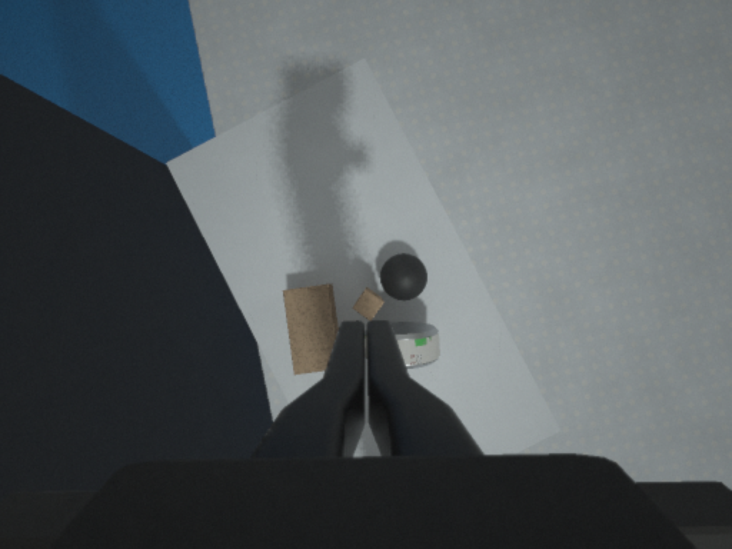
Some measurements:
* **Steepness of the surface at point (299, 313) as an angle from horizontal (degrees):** 0°
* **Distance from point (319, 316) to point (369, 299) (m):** 0.075 metres
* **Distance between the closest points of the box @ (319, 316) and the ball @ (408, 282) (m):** 0.062 metres
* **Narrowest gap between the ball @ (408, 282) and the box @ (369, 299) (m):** 0.008 metres
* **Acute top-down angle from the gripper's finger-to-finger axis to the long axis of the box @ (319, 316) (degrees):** 83°
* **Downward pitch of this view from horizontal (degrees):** 89°
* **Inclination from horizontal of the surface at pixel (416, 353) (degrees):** 15°
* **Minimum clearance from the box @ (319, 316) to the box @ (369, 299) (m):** 0.027 metres
